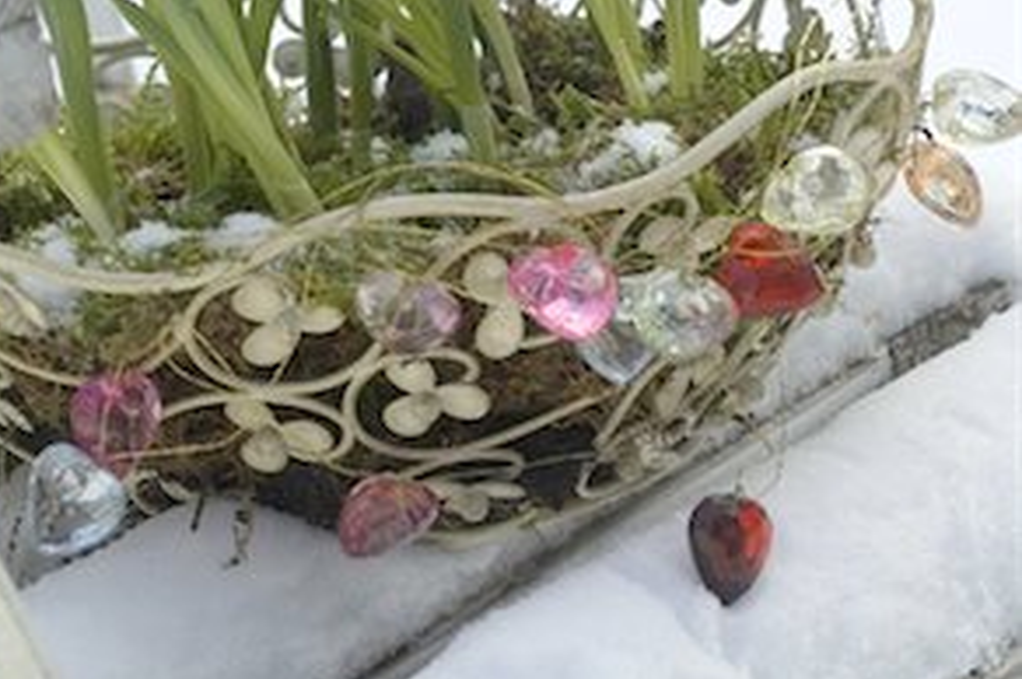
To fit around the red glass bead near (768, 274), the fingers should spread 20 millimetres.
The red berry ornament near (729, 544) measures 18 millimetres across.
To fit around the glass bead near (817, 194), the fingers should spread 19 millimetres.
